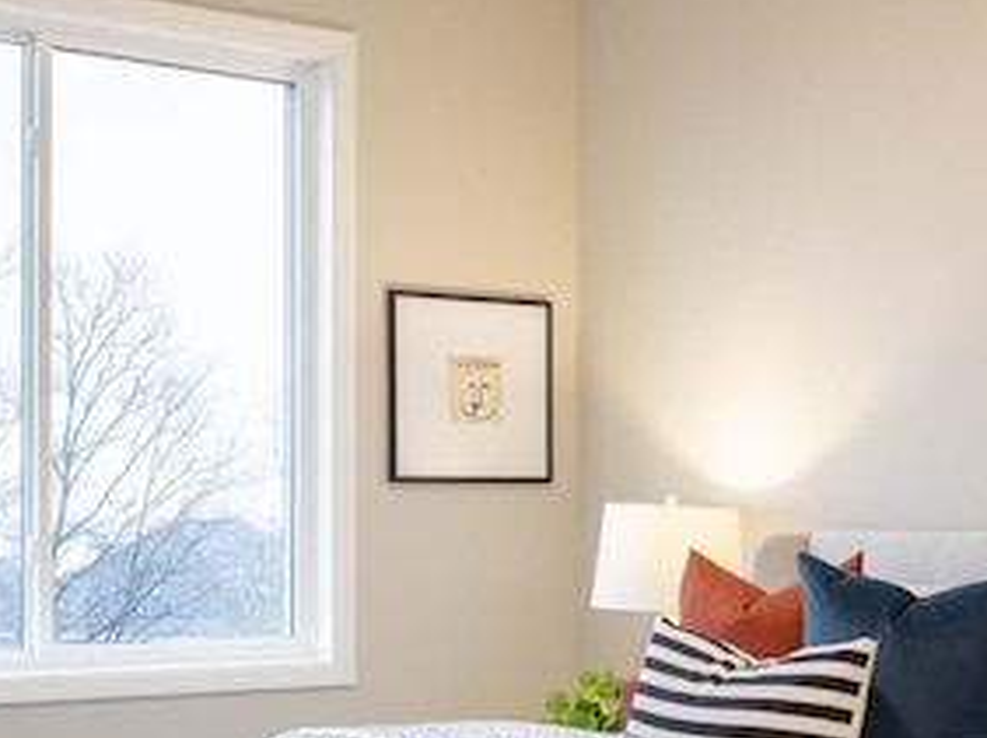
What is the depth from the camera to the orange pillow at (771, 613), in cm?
335.1
